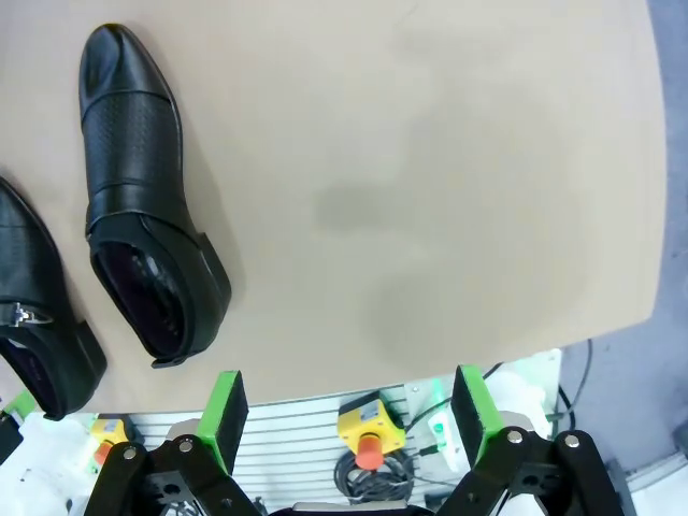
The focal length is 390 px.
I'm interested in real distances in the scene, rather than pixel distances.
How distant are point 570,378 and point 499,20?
147.2 centimetres

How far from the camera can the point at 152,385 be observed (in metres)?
0.400

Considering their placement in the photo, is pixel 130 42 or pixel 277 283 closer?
pixel 130 42

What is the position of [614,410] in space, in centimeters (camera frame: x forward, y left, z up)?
(155.6, -137.0, -73.4)

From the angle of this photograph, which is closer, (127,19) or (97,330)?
(127,19)

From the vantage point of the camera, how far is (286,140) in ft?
0.940

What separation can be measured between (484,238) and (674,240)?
1.513 m

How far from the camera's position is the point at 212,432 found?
0.102m

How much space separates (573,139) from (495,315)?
0.573 feet

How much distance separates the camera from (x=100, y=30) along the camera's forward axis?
21.8cm

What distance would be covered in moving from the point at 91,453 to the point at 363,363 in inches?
25.54

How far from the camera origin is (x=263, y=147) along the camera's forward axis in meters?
0.289

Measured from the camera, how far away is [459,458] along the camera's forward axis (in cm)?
47.4

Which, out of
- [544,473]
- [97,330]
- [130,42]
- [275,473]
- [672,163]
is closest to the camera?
[544,473]

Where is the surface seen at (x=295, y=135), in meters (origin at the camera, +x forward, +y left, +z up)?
(0.285, 0.038, 0.098)

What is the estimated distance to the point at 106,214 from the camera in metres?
0.221

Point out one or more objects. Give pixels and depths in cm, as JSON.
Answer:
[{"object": "yellow stop button", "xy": [366, 431], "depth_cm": 52.2}]

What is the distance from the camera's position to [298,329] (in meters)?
0.358
